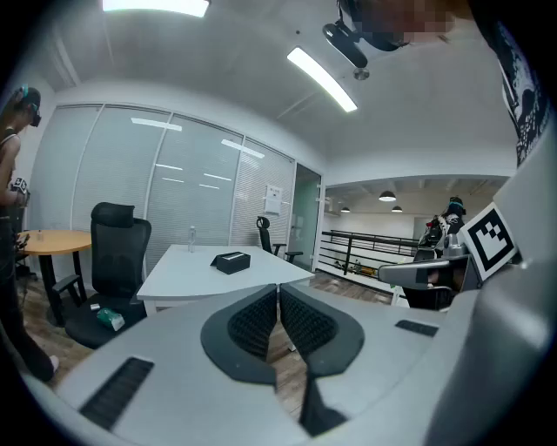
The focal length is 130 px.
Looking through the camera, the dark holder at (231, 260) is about 0.75 m away.
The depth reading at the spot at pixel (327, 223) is 4.55 m.
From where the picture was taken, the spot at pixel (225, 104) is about 1.58 m away.
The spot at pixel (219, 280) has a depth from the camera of 0.64 m.
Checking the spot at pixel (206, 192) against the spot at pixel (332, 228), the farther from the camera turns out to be the spot at pixel (332, 228).
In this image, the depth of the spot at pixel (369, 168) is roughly 2.20 m.
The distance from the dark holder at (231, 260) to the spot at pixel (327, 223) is 4.35 m.
